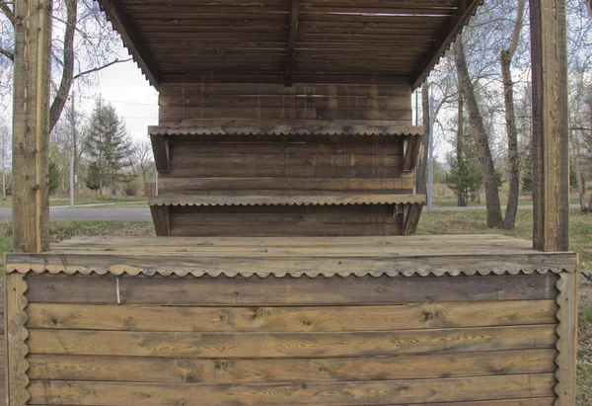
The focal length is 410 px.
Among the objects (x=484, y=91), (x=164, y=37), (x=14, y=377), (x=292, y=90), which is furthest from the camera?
(x=484, y=91)

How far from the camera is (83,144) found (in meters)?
39.6

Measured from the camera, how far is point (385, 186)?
5367mm

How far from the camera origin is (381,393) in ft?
9.46

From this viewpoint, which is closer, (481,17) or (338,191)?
(338,191)

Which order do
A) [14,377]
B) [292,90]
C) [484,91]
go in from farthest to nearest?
[484,91] → [292,90] → [14,377]

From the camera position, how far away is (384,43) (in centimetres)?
455

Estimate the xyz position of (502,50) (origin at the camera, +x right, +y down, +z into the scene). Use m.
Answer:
(6.76, -4.97, 13.43)

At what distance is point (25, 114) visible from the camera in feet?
8.89

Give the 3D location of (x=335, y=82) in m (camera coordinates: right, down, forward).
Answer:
(0.52, -1.56, 5.31)

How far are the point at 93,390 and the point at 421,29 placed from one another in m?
4.40

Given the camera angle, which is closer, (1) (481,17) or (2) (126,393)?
(2) (126,393)

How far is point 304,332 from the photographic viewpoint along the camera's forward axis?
285 centimetres

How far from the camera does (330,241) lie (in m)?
3.55

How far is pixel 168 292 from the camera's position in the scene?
9.24 ft

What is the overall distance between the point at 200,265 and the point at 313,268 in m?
0.76

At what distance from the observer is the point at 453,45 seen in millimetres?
14227

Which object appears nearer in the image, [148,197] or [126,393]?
[126,393]

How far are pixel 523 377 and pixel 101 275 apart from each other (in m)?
3.04

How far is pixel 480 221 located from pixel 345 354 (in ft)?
48.6

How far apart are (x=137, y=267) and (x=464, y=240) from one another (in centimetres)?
268

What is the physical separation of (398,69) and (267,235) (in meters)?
2.69

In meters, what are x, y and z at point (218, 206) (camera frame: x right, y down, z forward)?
(-1.01, 0.05, 5.36)
